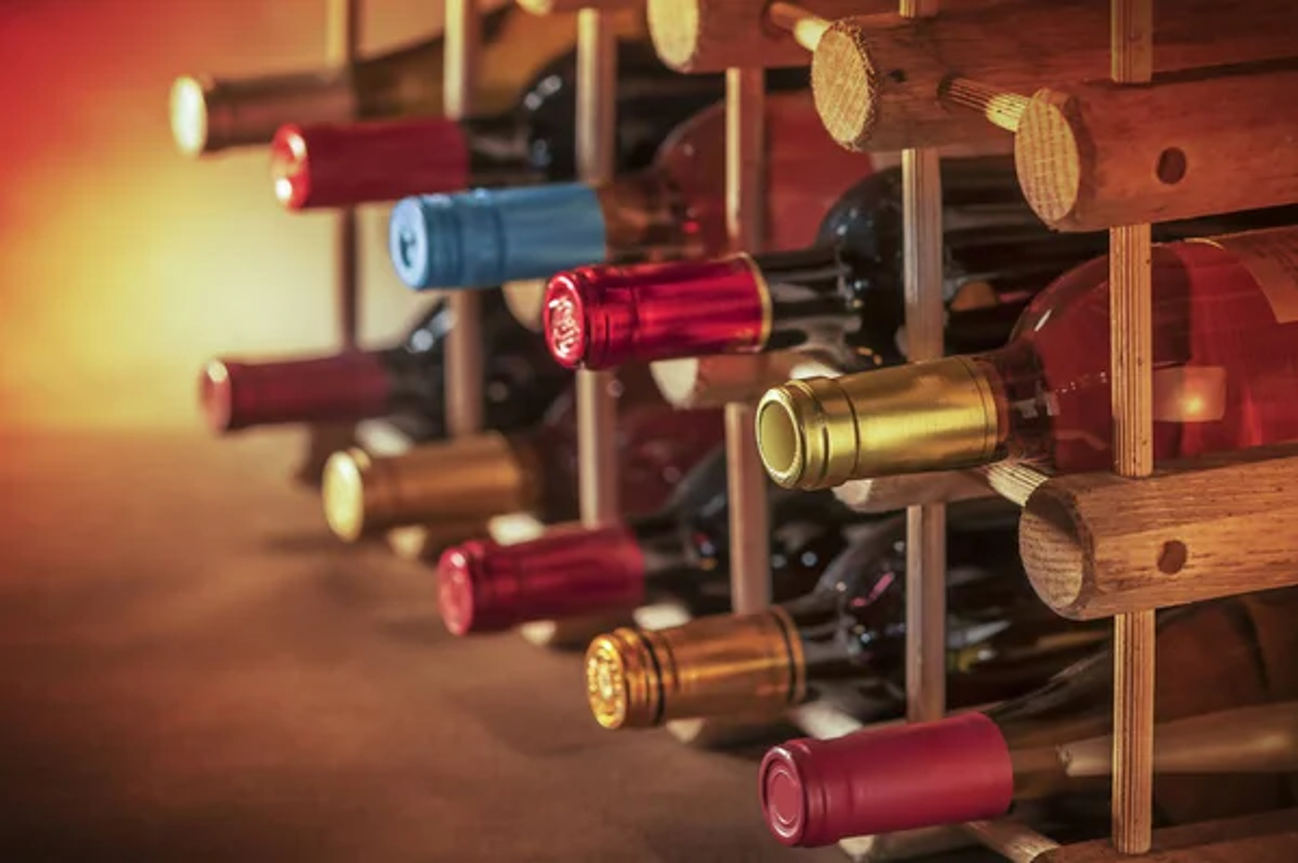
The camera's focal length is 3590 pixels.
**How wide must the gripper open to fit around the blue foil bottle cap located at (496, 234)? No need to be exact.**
That'd be about 3 cm.

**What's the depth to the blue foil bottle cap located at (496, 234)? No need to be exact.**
That's 104 cm.

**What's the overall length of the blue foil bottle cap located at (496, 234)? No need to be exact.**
It's about 6 cm long.

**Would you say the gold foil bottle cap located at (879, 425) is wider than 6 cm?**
No.

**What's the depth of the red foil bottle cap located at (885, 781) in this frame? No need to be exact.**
Around 88 cm.

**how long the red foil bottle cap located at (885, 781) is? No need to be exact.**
That's around 6 cm.

